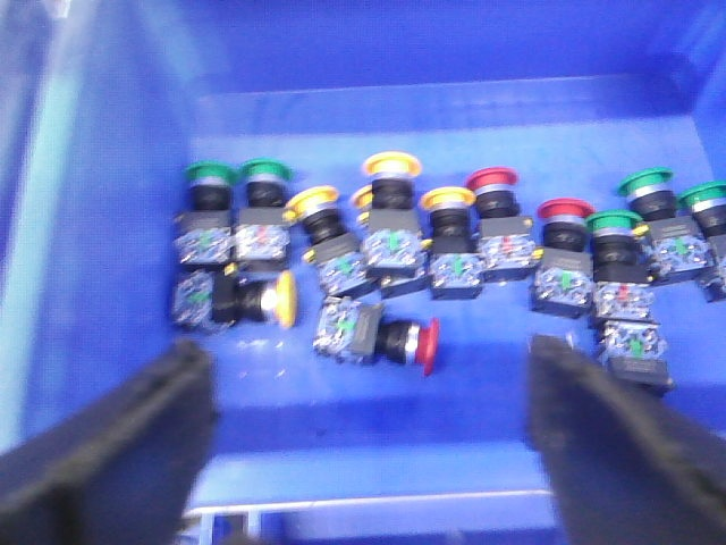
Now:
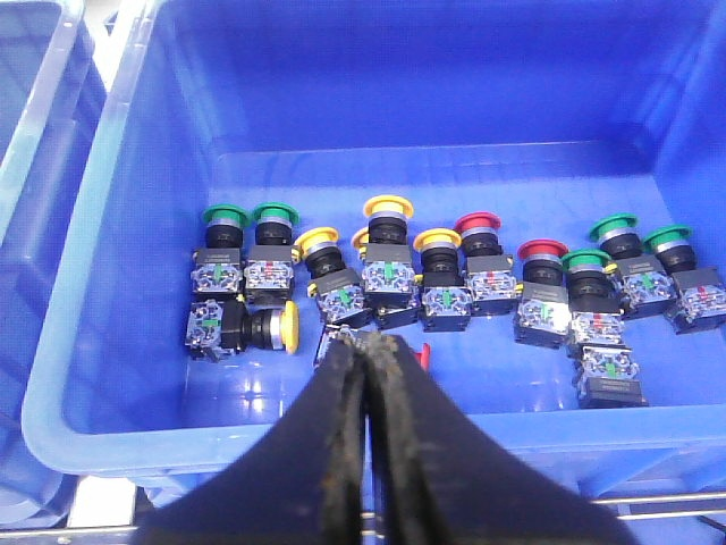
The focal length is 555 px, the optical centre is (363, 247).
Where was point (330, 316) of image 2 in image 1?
[330, 287]
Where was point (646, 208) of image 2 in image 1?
[682, 156]
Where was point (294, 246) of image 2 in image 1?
[288, 208]
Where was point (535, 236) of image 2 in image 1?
[557, 192]
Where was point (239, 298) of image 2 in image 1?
[231, 267]
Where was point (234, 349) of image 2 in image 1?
[227, 322]
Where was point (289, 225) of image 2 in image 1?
[283, 182]
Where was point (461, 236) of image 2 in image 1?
[474, 194]
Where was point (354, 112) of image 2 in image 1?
[354, 47]
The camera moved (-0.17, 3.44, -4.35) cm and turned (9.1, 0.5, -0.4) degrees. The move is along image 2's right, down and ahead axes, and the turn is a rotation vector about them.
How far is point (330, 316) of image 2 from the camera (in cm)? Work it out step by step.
Same point in image 1: (330, 287)
Lens distortion: small
Without the rotation = (330, 287) rotated by (-9.1, -0.5, 0.4) degrees = (324, 377)
Shift in y = 377 - 316 = 61 px
Pixels from centre = 377 - 247 = 130 px
Depth = (focal length · move down - pixels from centre · move ahead) / shift = (555 · 3.44 - 130 · (-4.35)) / 61 = (1909.2 - (-565.5)) / 61 = 2474.7 / 61 = 40.6 cm
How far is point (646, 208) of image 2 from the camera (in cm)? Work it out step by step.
Same point in image 1: (682, 156)
Lens distortion: small
Without the rotation = (682, 156) rotated by (-9.1, -0.5, 0.4) degrees = (672, 247)
Shift in y = 247 - 208 = 39 px
Pixels from centre = 247 - 247 = 0 px
Depth = (focal length · move down - pixels from centre · move ahead) / shift = (555 · 3.44 - 0 · (-4.35)) / 39 = (1909.2 - 0) / 39 = 1909.2 / 39 = 49.0 cm
